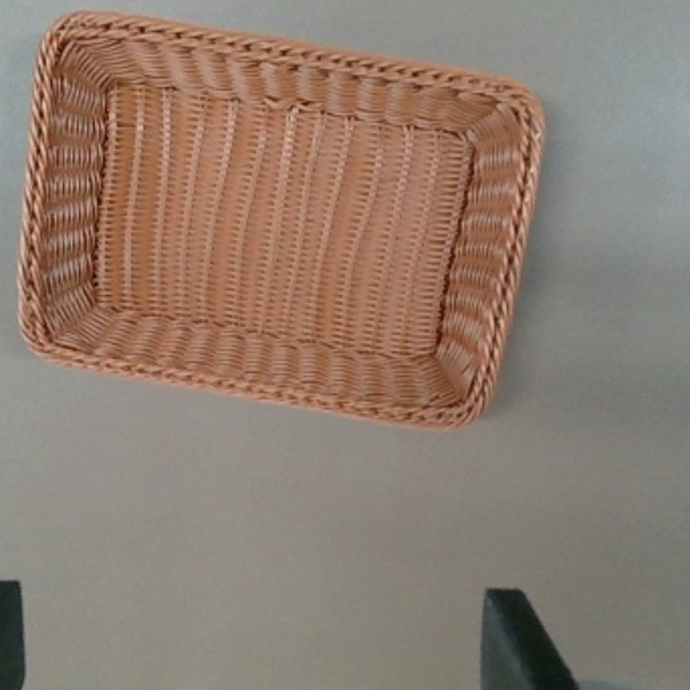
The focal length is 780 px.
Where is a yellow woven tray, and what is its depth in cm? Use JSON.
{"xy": [267, 216], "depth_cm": 59.2}
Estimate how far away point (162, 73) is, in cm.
56.1
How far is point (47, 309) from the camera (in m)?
0.57
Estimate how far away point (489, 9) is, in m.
0.56
